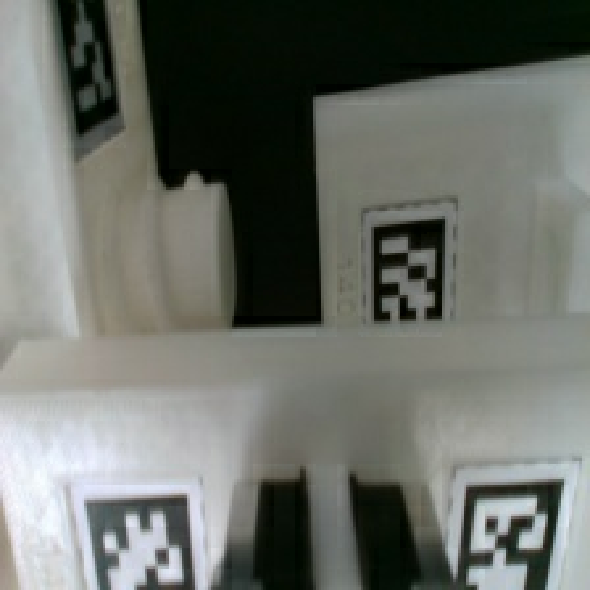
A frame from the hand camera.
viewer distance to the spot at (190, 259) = 8.9 centimeters
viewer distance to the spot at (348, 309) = 11.9 centimeters
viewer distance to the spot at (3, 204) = 12.4 centimeters
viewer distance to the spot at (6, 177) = 12.3 centimeters
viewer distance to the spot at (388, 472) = 7.5 centimeters
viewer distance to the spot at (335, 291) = 11.8 centimeters
